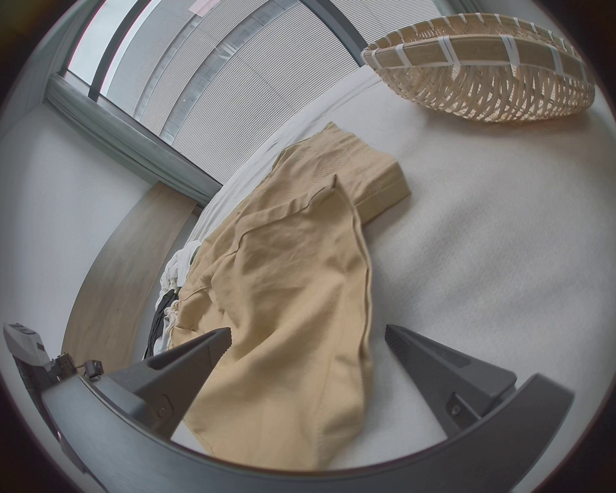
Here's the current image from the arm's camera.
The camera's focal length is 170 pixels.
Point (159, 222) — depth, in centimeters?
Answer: 90.4
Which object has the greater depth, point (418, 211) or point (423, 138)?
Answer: point (423, 138)
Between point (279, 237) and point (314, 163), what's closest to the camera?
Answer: point (279, 237)
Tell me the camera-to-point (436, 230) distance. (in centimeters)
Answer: 7.3
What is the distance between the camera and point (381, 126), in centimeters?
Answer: 15.6
